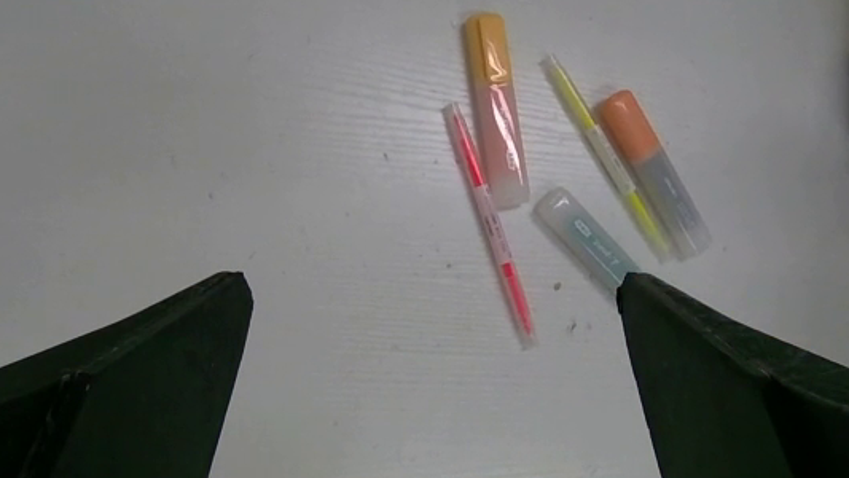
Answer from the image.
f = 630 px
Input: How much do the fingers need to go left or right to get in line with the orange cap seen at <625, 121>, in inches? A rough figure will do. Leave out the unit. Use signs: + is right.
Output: +4
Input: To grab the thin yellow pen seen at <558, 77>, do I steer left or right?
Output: right
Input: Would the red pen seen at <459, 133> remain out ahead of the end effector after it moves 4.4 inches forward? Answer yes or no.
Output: yes
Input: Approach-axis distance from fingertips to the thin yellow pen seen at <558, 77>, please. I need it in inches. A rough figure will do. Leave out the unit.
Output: 9
